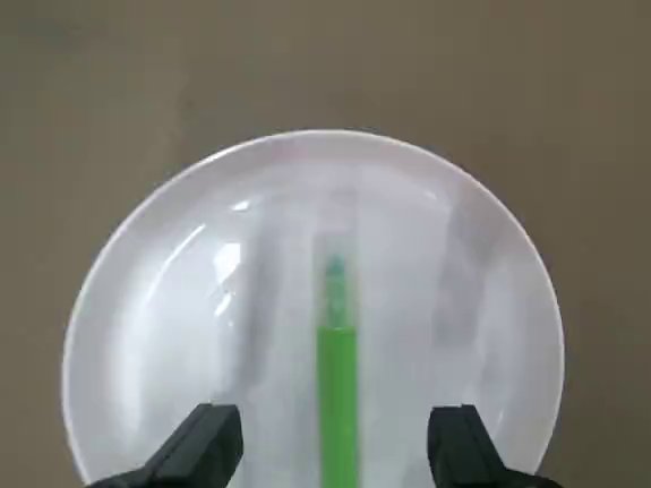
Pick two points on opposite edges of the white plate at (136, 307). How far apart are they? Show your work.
True span ≈ 18.1 cm
Opposite edges: (83, 284), (562, 376)
Span in the image = √((562 − 83)² + (376 − 284)²) = 488 px
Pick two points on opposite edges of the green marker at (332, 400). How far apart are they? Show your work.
True span ≈ 1.5 cm
Opposite edges: (319, 401), (356, 400)
Span in the image = √((356 − 319)² + (401 − 400)²) = 37 px
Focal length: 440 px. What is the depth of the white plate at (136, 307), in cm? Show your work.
Depth = focal length × true span / span in the image = 440 × 18.1 / 488 = 16.3 cm
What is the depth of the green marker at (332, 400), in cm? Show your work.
Depth = focal length × true span / span in the image = 440 × 1.5 / 37 = 17.8 cm
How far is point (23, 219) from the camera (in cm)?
15.6
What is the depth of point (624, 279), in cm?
19.6
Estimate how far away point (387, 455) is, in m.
0.182
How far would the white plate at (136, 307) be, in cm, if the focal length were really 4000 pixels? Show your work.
Depth = focal length × true span / span in the image = 4000 × 18.1 / 488 = 148.4 cm
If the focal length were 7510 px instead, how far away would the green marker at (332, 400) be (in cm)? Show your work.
Depth = focal length × true span / span in the image = 7510 × 1.5 / 37 = 304.5 cm
